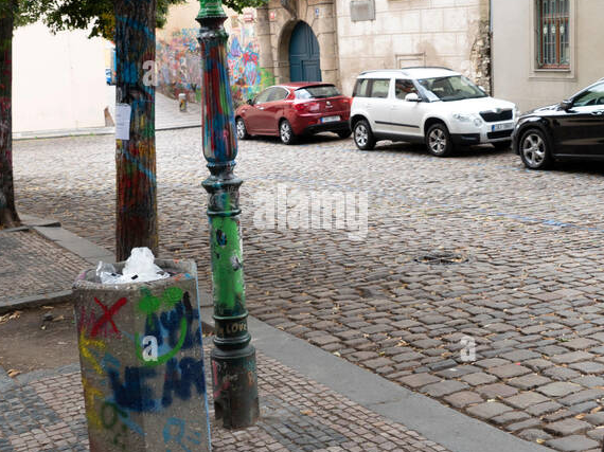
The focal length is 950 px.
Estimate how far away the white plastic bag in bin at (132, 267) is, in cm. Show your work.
Endpoints: (96, 271), (169, 275)
Actual size ≈ 36.9 cm
Size in pixels = sqrt((169 - 96)^2 + (275 - 271)^2) = 73 px
Distance = focal length * actual size / size in pixels = 950 * 36.9 / 73 = 480.2 cm
